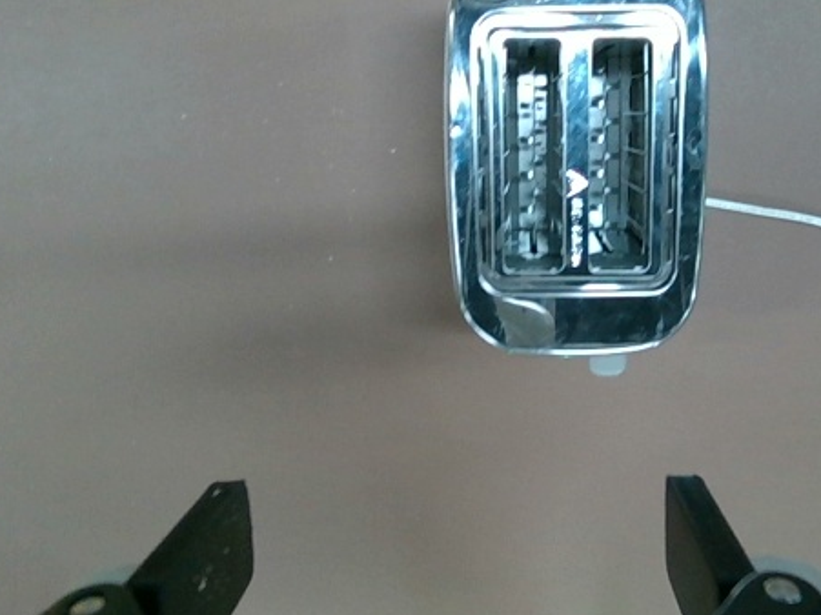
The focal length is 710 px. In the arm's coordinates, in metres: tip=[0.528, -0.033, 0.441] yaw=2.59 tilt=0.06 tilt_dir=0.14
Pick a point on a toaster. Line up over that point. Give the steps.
Toaster: at (577, 150)
Where the gripper would land: (503, 264)
Error right in the picture ≈ 0.045 m
Error up in the picture ≈ 0.069 m
Picture right, in the arm's axes = (cos(yaw), sin(yaw)) = (cos(2.59), sin(2.59)) = (-0.852, 0.524)
Picture up, in the arm's axes = (-sin(yaw), cos(yaw)) = (-0.524, -0.852)
Move = error right × picture right + error up × picture up = 0.045 × (-0.852, 0.524) + 0.069 × (-0.524, -0.852) = (-0.074, -0.035) m
New position = tip + move = (0.528, -0.033) + (-0.074, -0.035) = (0.454, -0.068) m
Distance to move = √((-0.074)² + (-0.035)²) = 0.082 m
Lined up to begin with (within 0.02 m)? 0.082 ≥ 0.02, so no
